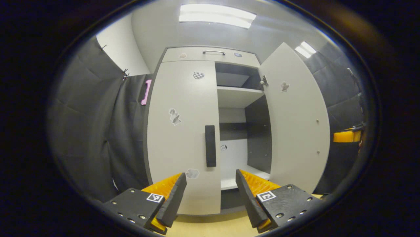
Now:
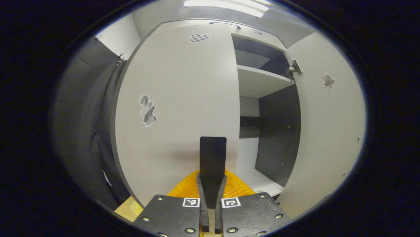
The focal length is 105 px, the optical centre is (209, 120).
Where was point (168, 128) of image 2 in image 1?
[182, 126]
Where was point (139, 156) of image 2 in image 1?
[163, 144]
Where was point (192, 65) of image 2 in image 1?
[193, 91]
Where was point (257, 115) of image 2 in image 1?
[244, 121]
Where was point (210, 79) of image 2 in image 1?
[203, 99]
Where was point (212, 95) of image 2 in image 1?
[205, 108]
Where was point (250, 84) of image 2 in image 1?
[233, 98]
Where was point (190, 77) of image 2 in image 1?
[193, 99]
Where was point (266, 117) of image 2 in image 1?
[250, 122]
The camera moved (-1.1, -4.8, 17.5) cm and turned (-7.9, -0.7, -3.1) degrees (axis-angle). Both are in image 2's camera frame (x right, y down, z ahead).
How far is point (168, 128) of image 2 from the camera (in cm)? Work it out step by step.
Same point in image 1: (182, 126)
Lens distortion: small
Without the rotation = (182, 126) rotated by (7.9, 0.7, 3.1) degrees = (183, 110)
Shift in y = 110 − 128 = -18 px
Pixels from centre = 110 − 120 = -10 px
Depth = (focal length × move down − pixels from centre × move ahead) ÷ shift = (105 × (-4.8) − (-10) × 17.5) ÷ (-18) = (-504 − (-175)) ÷ (-18) = -329 ÷ (-18) = 18.3 cm
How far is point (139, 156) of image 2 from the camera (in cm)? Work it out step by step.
Same point in image 1: (163, 144)
Lens distortion: too large to triangulate
Depth ≈ 17.9 cm
